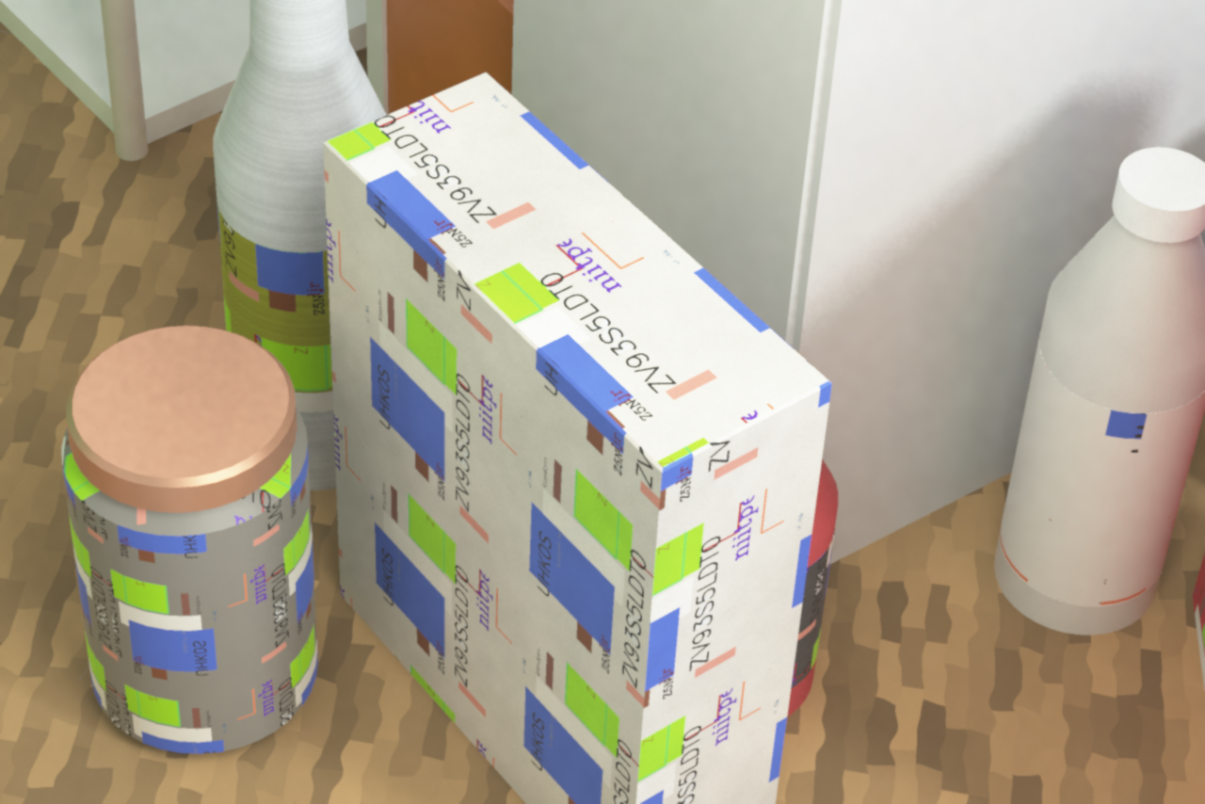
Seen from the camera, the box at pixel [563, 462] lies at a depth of thirty-two inches.
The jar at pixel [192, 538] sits thirty-four inches from the camera.
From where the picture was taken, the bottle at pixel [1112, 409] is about thirty-six inches away.
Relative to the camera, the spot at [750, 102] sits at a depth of thirty-five inches.
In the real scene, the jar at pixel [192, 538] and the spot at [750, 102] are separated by eight inches, point to point.
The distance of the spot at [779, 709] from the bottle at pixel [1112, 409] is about six inches.
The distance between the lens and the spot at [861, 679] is thirty-nine inches.
